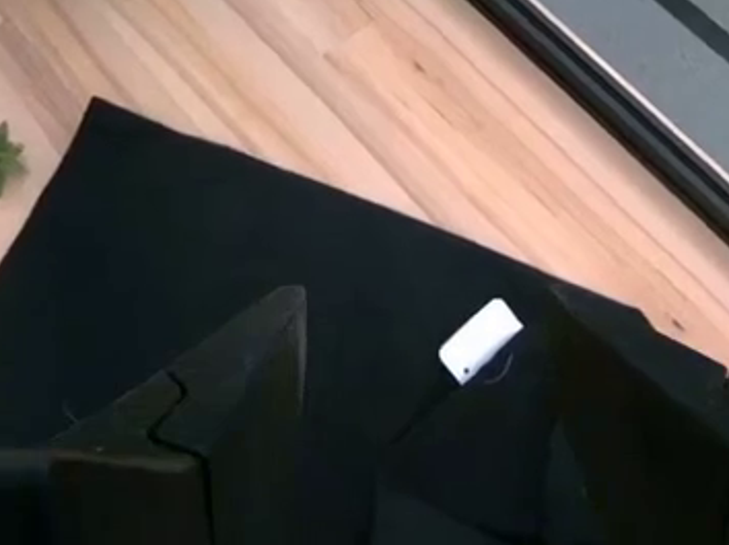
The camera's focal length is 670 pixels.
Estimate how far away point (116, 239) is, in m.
0.37
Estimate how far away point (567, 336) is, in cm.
9.8
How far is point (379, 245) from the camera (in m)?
0.39
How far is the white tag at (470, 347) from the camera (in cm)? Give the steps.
True size ≈ 4.9 cm
Opposite edges: (449, 369), (510, 308)
Size in the image = √((510 − 449)² + (369 − 308)²) = 86 px
Depth = focal length × true size / size in the image = 670 × 4.9 / 86 = 38.2 cm
